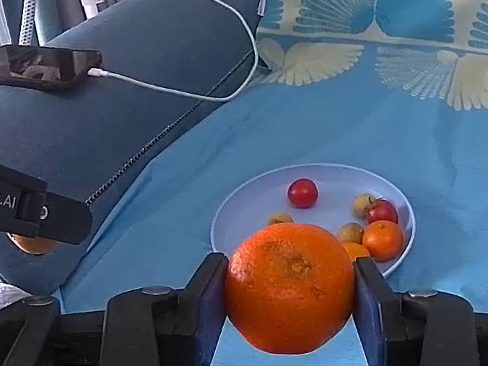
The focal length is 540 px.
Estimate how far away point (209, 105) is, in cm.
75.5
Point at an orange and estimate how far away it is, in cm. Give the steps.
Location: (290, 286)
Edges: (289, 223), (289, 354)
Size in pixels = 354 - 223 = 131 px
True size ≈ 3.2 cm
Depth = focal length · true size / size in pixels = 540 · 3.2 / 131 = 13.2 cm
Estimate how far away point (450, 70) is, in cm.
76.1
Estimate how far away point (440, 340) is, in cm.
8.1
